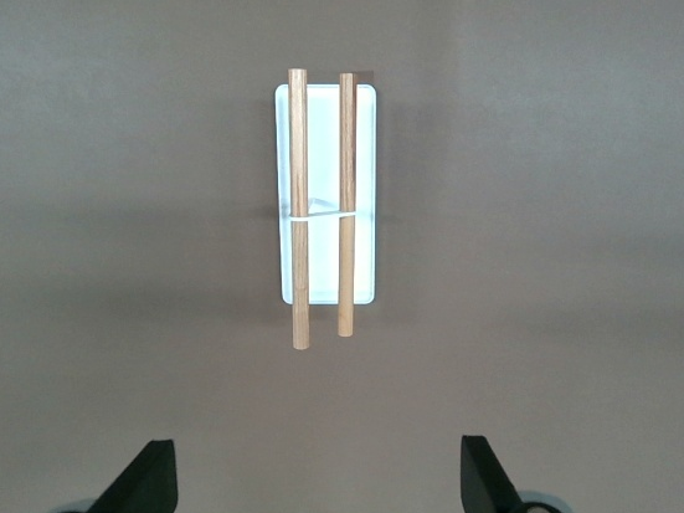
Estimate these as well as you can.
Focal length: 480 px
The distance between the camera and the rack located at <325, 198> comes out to 51.6 centimeters.
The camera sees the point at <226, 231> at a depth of 54.4 centimeters.
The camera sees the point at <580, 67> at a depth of 50.5 centimeters.
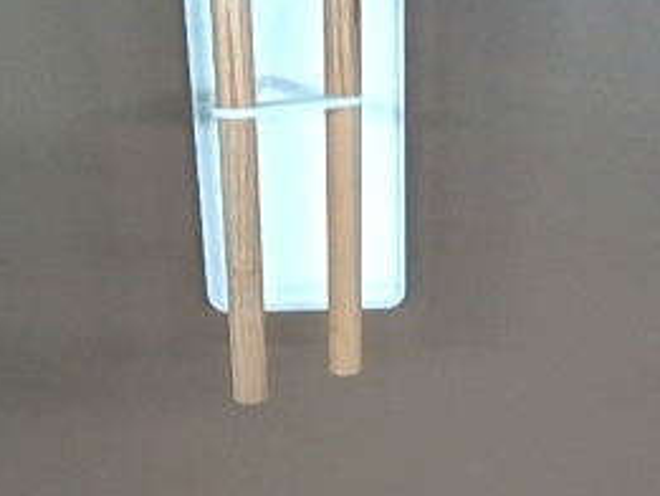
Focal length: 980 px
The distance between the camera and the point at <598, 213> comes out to 52.2 centimeters.
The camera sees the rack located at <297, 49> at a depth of 48.9 centimeters.
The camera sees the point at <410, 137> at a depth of 51.4 centimeters.
